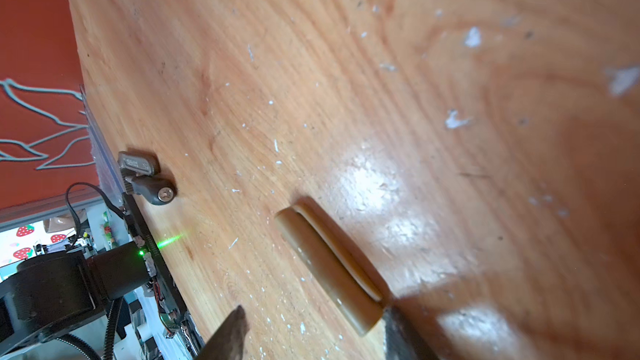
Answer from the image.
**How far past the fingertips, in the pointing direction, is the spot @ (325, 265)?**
1.3 cm

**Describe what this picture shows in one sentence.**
A tilted close view of a worn wood-grain tabletop with a tan, tube-like object lying in front of dark gripper tips, and a clamp and black robotic equipment along the table's edge at the left.

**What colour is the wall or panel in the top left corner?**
Reddish orange

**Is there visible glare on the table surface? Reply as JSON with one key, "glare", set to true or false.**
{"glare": true}

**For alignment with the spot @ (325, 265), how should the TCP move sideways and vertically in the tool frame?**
0.5 cm to the right, then 1.3 cm up

